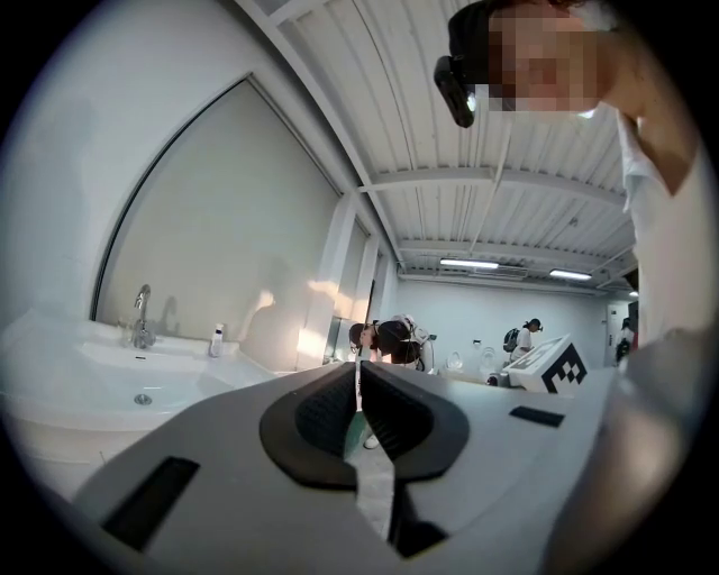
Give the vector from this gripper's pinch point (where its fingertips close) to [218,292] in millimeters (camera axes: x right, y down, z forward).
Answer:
(-804, -13, 699)

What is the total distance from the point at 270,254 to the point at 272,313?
0.444 meters

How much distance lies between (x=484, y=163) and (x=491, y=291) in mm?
3269

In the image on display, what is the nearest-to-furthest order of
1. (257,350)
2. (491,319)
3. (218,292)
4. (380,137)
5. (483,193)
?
(218,292), (257,350), (380,137), (483,193), (491,319)

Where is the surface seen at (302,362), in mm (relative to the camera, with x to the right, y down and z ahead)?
(-518, 721, 1471)

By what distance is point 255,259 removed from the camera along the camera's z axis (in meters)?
1.029

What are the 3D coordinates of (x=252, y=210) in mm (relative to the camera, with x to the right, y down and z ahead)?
(-692, -491, 953)

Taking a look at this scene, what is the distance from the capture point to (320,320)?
5.069ft

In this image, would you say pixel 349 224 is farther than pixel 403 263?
No

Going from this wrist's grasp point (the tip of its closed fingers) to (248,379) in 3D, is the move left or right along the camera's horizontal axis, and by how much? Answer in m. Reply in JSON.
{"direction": "left", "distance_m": 0.447}

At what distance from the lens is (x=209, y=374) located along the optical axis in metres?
0.480

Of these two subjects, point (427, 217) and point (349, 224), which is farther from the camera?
point (427, 217)

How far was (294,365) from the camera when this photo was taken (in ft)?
4.724

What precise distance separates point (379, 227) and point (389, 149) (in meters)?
1.285

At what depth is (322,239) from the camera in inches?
66.78

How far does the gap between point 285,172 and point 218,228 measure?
0.724 meters

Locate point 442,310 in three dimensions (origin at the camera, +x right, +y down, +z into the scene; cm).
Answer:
(203.1, 60.7, 383.7)

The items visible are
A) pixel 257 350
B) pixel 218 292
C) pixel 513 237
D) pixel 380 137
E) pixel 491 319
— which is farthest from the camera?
pixel 491 319

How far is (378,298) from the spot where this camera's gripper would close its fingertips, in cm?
311.6

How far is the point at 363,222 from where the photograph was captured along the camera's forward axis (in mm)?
2412

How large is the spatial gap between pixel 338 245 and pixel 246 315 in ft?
3.521

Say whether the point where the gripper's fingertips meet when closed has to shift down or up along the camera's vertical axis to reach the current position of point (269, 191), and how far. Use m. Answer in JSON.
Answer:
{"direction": "up", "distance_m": 0.728}

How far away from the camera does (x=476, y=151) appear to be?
120.6cm

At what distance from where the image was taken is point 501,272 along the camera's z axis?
3184 mm

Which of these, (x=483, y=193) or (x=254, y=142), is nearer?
(x=254, y=142)

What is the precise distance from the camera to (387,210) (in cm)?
243.8

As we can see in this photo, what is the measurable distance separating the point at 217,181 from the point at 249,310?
2.694 ft
